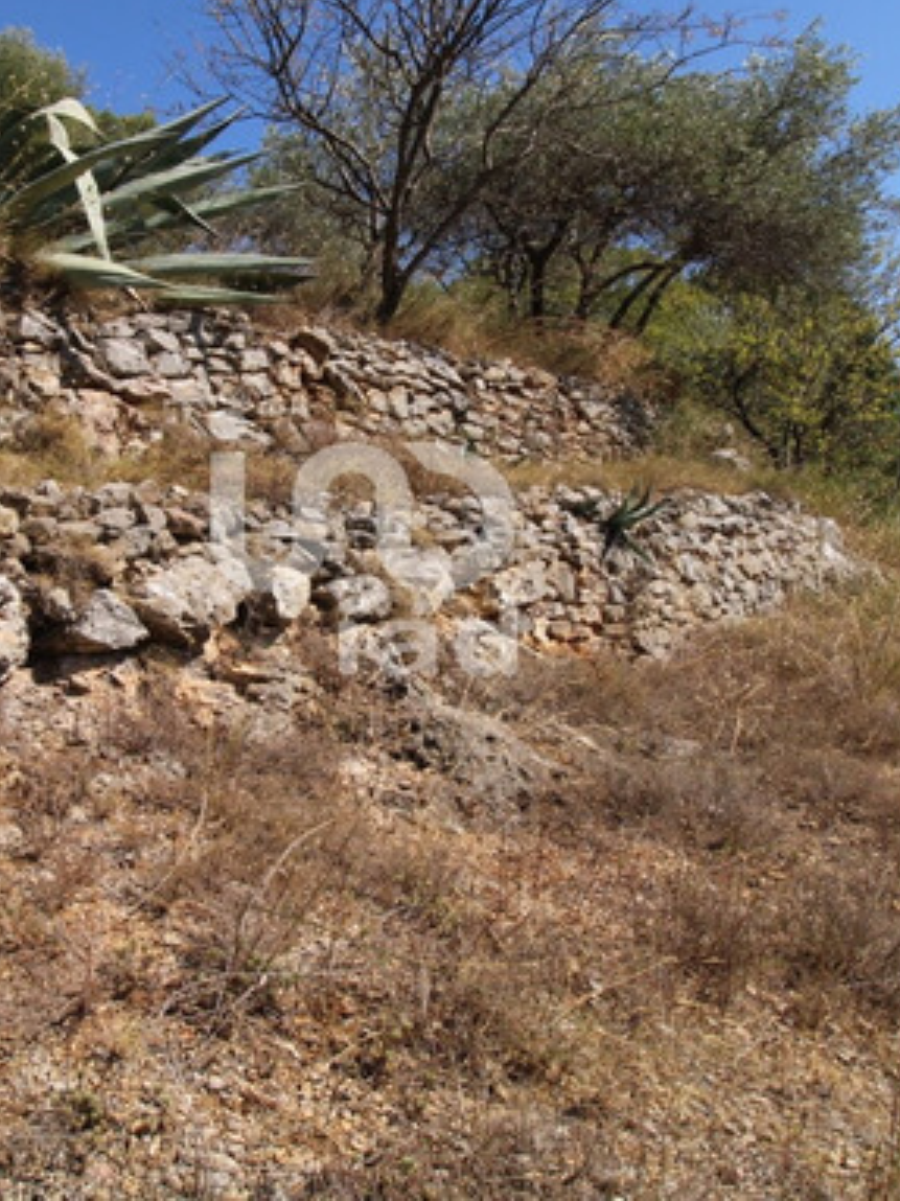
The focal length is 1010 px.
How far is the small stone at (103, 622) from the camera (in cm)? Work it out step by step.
Edge pixels: (59, 633), (149, 633)
True span ≈ 34.8 cm
Apparent span = 149 − 59 = 90 px
Depth = focal length × true span ÷ apparent span = 1010 × 34.8 ÷ 90 = 390.5 cm
